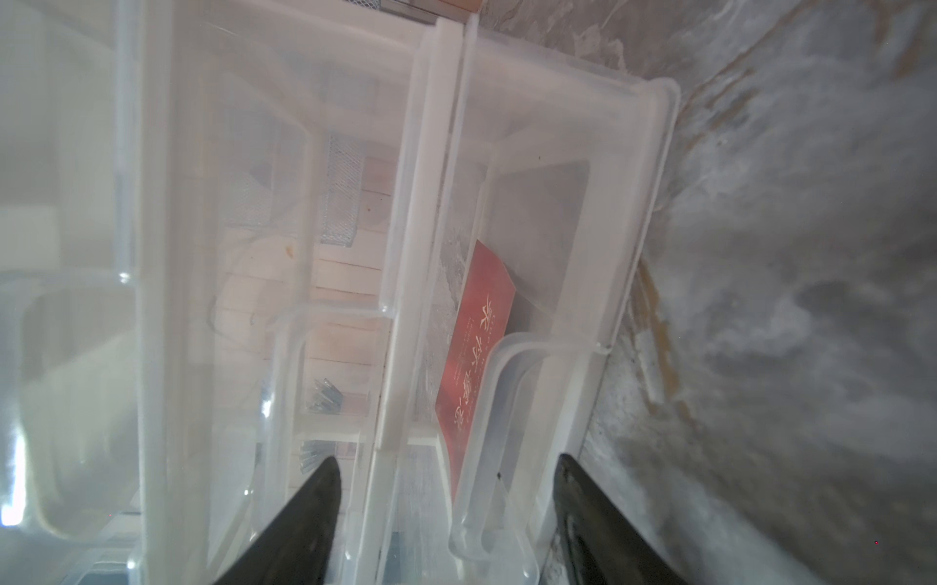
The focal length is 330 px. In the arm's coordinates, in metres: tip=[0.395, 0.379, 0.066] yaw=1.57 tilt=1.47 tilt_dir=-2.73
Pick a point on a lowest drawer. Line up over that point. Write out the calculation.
Lowest drawer: pixel (629, 254)
Going straight down, the gripper lands at: (608, 485)
Offset right in the picture ≈ 0.042 m
Offset up in the picture ≈ 0.055 m
Picture right, in the arm's axes = (cos(yaw), sin(yaw)) = (cos(1.57), sin(1.57)) = (0.001, 1.000)
Picture up, in the arm's axes = (-sin(yaw), cos(yaw)) = (-1.000, 0.001)
Move = offset right × picture right + offset up × picture up = 0.042 × (0.001, 1.000) + 0.055 × (-1.000, 0.001) = (-0.055, 0.042) m
New position = tip + move = (0.395, 0.379) + (-0.055, 0.042) = (0.340, 0.421) m
Length of the move = √((-0.055)² + 0.042²) = 0.069 m
Lined up before the move (within 0.02 m)? 0.069 ≥ 0.02, so no
